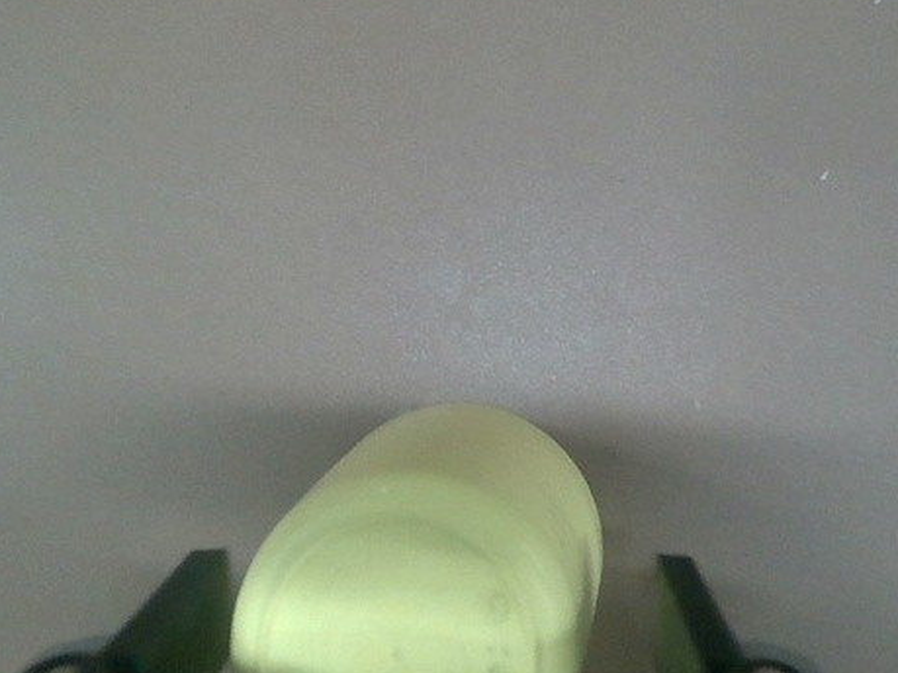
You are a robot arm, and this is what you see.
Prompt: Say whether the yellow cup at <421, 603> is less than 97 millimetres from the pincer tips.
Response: Yes

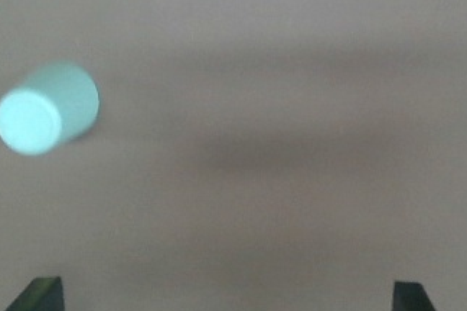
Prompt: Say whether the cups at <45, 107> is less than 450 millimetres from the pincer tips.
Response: Yes

